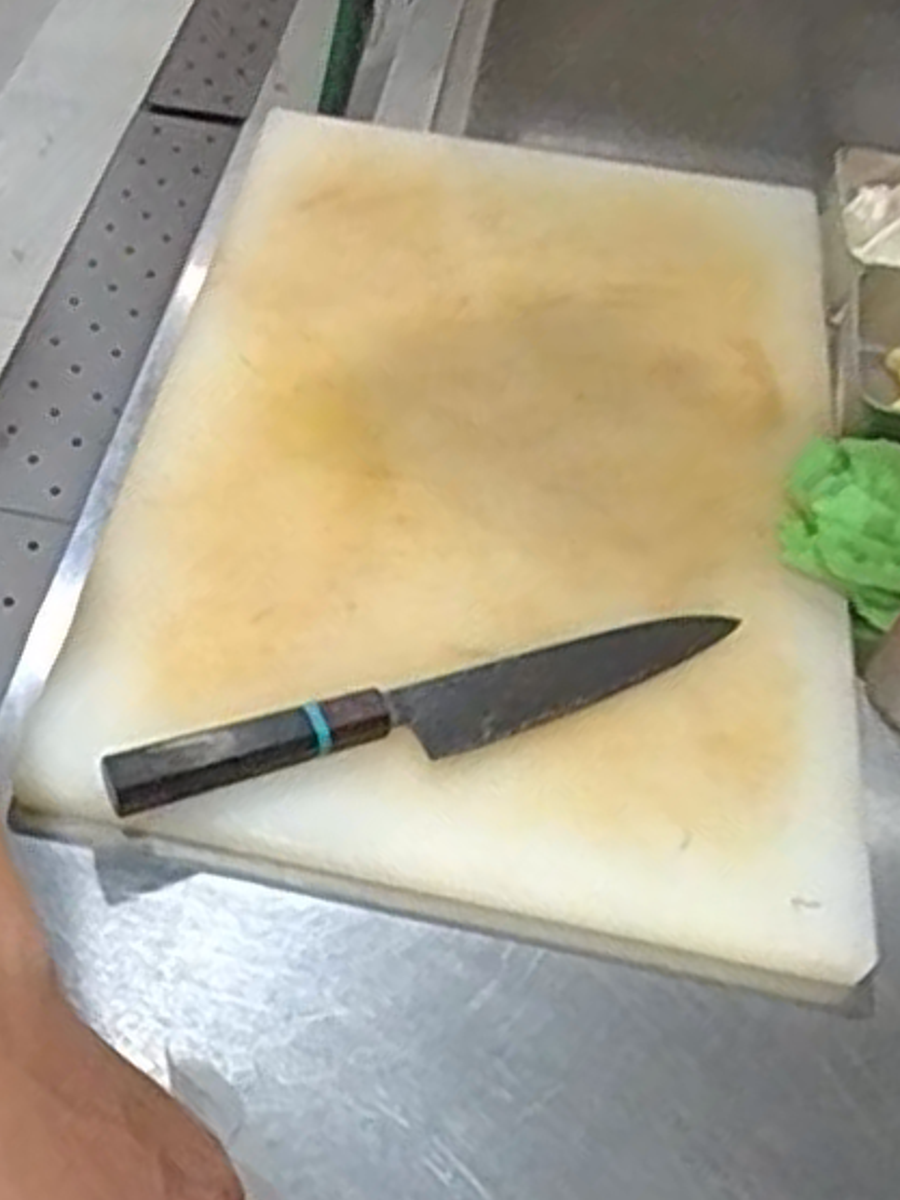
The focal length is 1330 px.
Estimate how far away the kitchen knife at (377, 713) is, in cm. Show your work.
Opposite edges: (104, 786), (734, 629)
Physical span across the view ≈ 31.6 cm
Span in pixels = √((734 − 104)² + (786 − 629)²) = 649 px
Depth = focal length × physical span ÷ span in pixels = 1330 × 31.6 ÷ 649 = 64.8 cm
